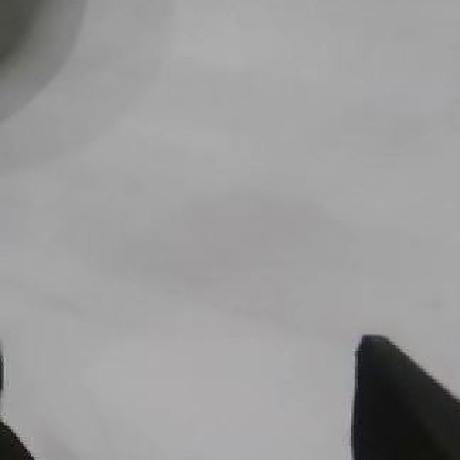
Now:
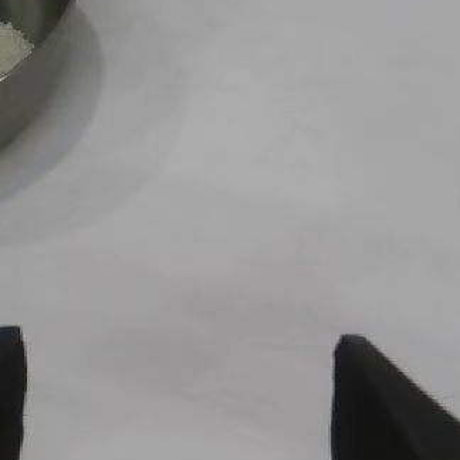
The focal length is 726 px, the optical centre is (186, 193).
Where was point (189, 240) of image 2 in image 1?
[183, 160]
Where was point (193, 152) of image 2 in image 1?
[183, 69]
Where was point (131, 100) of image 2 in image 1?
[117, 15]
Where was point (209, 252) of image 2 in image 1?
[203, 171]
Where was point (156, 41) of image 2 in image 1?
out of view
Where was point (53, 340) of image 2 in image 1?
[55, 263]
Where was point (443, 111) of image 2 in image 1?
[435, 15]
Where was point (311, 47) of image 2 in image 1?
out of view
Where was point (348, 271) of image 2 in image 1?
[340, 185]
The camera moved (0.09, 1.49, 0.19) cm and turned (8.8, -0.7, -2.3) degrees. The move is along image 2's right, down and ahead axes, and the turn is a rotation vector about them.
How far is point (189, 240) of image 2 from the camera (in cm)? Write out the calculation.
Match in image 1: (183, 160)
Lens distortion: small
Without the rotation = (183, 160) rotated by (-8.8, 0.7, 2.3) degrees = (191, 272)
Parallax in y = 272 - 240 = 32 px
Pixels from centre = 272 - 193 = 79 px
Depth = (focal length × move down - pixels from centre × move ahead) / parallax = (726 × 1.49 - 79 × 0.19) / 32 = (1081.74 - 15.01) / 32 = 1066.73 / 32 = 33.3 cm
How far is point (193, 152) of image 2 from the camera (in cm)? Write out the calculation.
Match in image 1: (183, 69)
Lens distortion: small
Without the rotation = (183, 69) rotated by (-8.8, 0.7, 2.3) degrees = (195, 182)
Parallax in y = 182 - 152 = 30 px
Pixels from centre = 182 - 193 = -11 px
Depth = (focal length × move down - pixels from centre × move ahead) / parallax = (726 × 1.49 - (-11) × 0.19) / 30 = (1081.74 - (-2.09)) / 30 = 1083.83 / 30 = 36.1 cm
